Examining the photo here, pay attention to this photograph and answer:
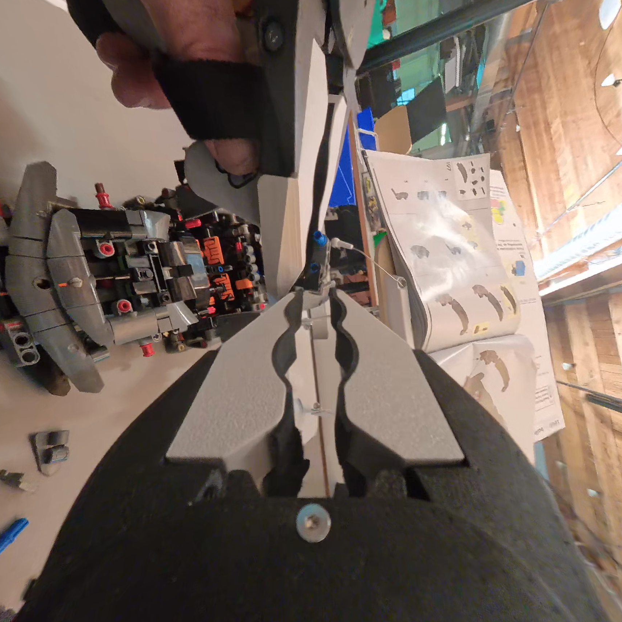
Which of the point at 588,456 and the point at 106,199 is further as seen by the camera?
the point at 588,456

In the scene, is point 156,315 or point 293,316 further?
point 156,315

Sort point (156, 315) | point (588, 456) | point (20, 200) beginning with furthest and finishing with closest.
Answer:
point (588, 456), point (156, 315), point (20, 200)

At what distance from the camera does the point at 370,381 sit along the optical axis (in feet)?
0.27

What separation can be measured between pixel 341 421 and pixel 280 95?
0.323 ft

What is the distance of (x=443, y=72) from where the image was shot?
1921 millimetres

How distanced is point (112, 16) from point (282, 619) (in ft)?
0.65

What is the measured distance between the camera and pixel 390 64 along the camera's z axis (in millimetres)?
2898

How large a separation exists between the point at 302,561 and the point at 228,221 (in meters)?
0.26

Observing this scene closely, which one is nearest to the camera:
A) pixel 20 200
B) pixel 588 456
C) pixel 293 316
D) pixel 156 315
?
pixel 293 316

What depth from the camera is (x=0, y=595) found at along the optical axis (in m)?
0.13

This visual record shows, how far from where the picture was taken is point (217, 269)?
0.25 metres

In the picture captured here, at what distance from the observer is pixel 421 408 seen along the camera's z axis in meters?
0.07

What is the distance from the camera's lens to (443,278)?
35.4 cm

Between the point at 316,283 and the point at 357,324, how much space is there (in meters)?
0.05

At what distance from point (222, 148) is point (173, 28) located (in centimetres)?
3.3

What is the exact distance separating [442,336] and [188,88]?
1.066ft

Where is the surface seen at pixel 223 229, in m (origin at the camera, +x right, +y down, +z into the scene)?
(-0.081, -0.074, 0.274)

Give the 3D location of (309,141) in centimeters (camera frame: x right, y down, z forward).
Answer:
(-0.1, -6.3, 11.2)

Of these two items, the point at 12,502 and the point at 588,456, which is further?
the point at 588,456

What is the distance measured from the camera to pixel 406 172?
0.39 meters

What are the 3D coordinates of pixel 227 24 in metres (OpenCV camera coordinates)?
(-0.027, -0.091, 0.097)

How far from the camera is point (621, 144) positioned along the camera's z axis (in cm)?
339.7
